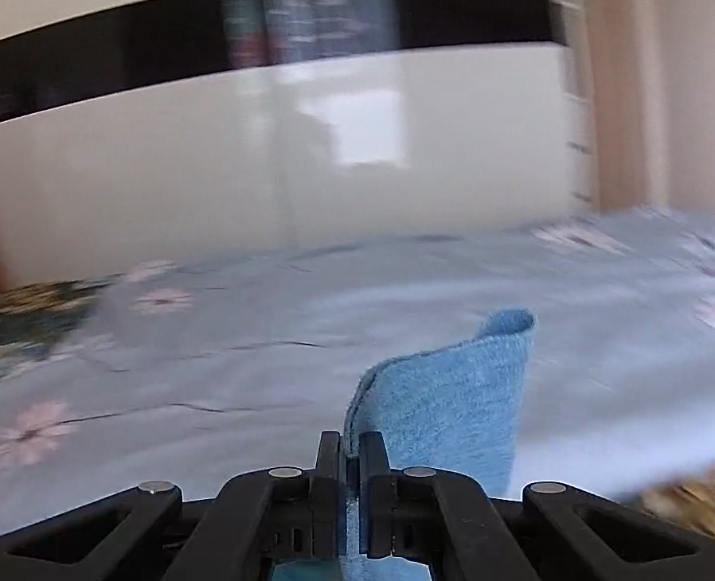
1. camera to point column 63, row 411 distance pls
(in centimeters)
About 68.0 cm from the camera.
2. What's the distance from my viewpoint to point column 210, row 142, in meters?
Roughly 1.788 m.
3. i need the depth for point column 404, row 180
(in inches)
Looks like 73.5 in.
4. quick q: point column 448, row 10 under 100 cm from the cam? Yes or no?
no
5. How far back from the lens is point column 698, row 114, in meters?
2.667 m, roughly.
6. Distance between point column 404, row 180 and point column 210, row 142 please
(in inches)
24.5 in or so.
